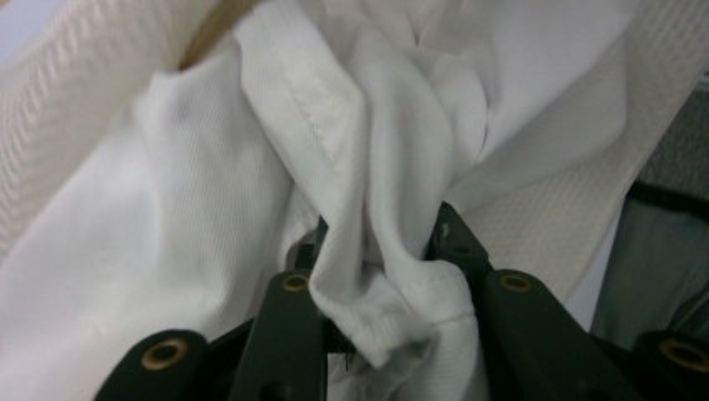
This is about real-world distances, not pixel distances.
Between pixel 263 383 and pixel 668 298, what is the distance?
0.265m

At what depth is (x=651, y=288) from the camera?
0.728ft

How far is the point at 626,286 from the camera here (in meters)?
0.227

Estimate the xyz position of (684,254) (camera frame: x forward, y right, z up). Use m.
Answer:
(0.226, 0.207, -0.034)

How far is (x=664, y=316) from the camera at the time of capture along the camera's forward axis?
216mm

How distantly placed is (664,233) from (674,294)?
40 millimetres

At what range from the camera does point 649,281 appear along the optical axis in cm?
22.4

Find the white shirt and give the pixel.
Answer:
(368, 192)

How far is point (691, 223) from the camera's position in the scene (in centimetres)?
23.5

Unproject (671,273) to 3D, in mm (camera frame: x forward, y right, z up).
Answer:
(222, 196, -45)

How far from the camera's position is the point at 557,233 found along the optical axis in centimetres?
13.2

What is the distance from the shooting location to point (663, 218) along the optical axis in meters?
0.238

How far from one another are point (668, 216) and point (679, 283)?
4.5 cm

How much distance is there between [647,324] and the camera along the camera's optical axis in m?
0.218
